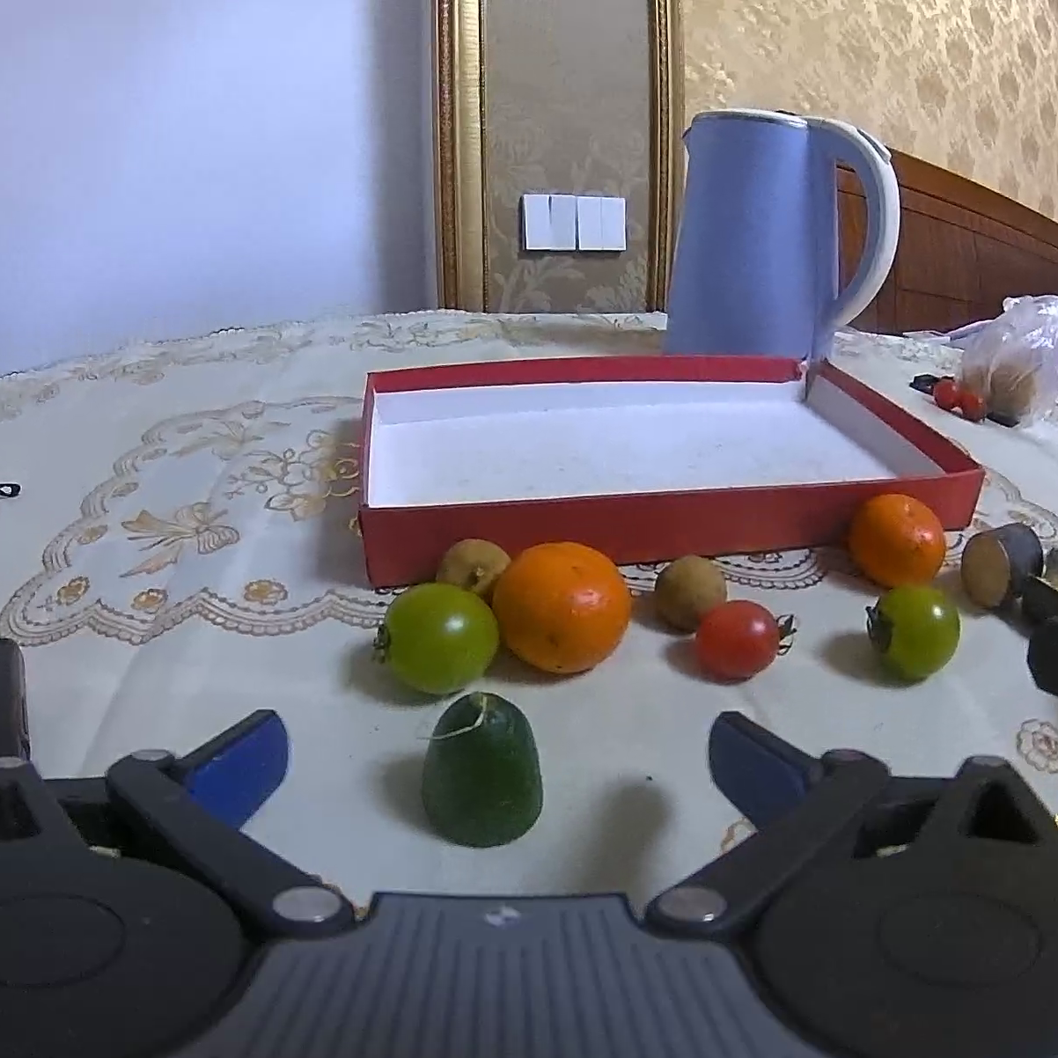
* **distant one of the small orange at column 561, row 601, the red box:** the red box
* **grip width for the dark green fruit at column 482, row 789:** 2.7 cm
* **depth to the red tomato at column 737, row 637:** 19.8 cm
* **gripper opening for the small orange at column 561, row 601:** 4.2 cm
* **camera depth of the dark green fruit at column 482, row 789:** 14.4 cm
